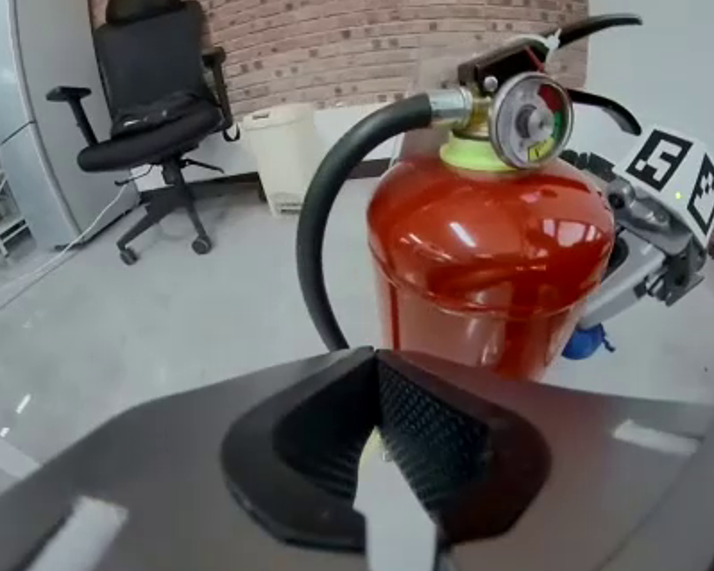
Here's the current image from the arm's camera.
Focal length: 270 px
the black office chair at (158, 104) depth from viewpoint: 73 cm.
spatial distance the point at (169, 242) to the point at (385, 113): 120 cm.
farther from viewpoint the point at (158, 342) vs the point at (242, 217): The point at (242, 217).
